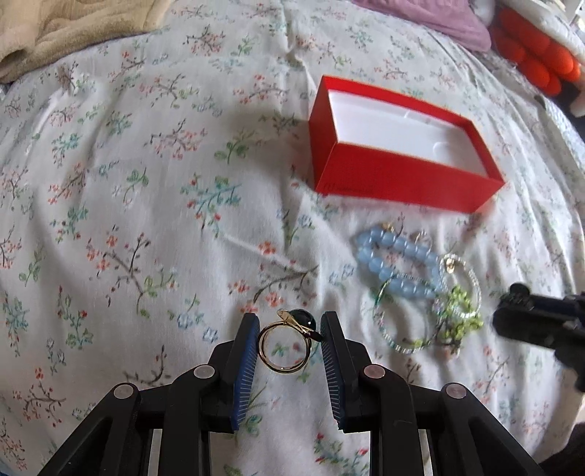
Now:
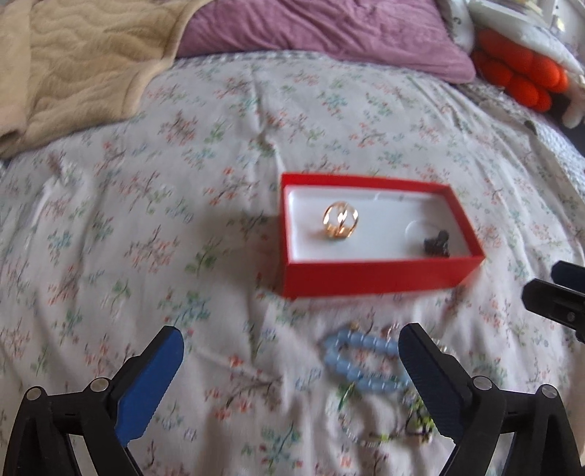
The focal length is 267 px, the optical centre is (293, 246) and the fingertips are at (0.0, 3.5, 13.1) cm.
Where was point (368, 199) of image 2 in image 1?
[399, 115]
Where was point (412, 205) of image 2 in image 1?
[438, 130]
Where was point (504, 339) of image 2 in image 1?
[515, 272]
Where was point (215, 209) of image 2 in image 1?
[246, 106]
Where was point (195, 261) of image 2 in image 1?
[225, 149]
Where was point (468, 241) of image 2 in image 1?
[487, 168]
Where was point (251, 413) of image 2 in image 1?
[281, 309]
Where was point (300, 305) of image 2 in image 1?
[332, 201]
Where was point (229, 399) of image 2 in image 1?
[256, 293]
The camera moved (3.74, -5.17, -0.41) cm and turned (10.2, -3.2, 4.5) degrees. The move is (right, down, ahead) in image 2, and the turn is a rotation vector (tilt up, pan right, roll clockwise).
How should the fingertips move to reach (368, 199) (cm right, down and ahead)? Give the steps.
Same point in image 1: (399, 115)
Lens distortion: too large to triangulate
Estimated depth ≈ 24.4 cm
Right of the camera ≈ 7.2 cm
Down from the camera ≈ -4.4 cm
Offset = (right, down, depth) - fingertips = (7.2, -4.4, 24.4) - (0.0, 3.5, 13.1) = (7.2, -7.9, 11.3) cm
Would the fingertips close on that exact spot? no
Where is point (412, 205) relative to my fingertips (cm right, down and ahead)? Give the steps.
Same point in image 1: (438, 130)
Lens distortion: too large to triangulate
Estimated depth ≈ 24.6 cm
Right of the camera ≈ 12.0 cm
Down from the camera ≈ -4.1 cm
Offset = (right, down, depth) - fingertips = (12.0, -4.1, 24.6) - (0.0, 3.5, 13.1) = (12.0, -7.6, 11.5) cm
Would the fingertips close on that exact spot? no
